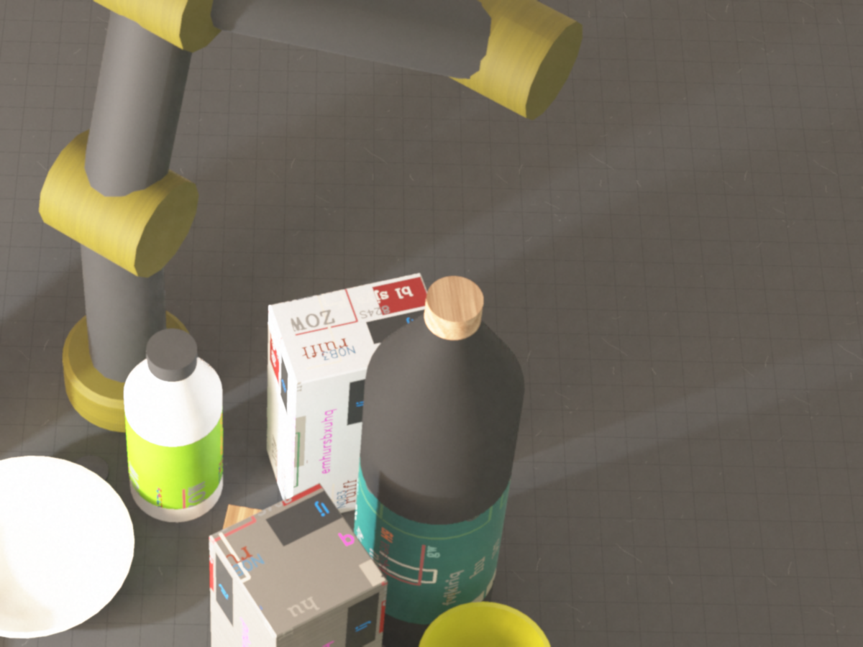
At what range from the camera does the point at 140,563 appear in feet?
5.237

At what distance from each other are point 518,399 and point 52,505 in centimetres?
36.1

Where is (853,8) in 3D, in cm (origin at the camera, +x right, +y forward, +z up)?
(31.5, 191.0, 23.5)

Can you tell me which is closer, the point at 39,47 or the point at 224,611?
the point at 224,611

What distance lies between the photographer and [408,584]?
1503mm

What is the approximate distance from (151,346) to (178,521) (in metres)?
0.152

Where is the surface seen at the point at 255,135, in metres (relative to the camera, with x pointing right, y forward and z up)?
(-0.124, 1.803, 0.132)

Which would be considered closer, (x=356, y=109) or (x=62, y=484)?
(x=62, y=484)

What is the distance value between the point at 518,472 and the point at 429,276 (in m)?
0.166

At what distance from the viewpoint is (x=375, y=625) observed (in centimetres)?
141.5

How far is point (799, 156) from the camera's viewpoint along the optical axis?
1823 millimetres

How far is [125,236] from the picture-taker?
1488 millimetres

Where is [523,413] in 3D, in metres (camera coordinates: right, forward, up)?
(0.061, 1.680, -0.059)

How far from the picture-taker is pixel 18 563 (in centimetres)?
158.6

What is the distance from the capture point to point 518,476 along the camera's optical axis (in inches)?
64.98

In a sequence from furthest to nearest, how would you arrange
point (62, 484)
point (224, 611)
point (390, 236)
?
point (390, 236) > point (62, 484) > point (224, 611)

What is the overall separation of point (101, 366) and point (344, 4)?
12.70 inches

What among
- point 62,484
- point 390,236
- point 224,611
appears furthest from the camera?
point 390,236

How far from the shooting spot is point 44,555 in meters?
1.591

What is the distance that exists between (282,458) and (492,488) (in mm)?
203

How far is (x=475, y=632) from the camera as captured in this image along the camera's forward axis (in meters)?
1.513

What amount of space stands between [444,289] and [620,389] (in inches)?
14.69
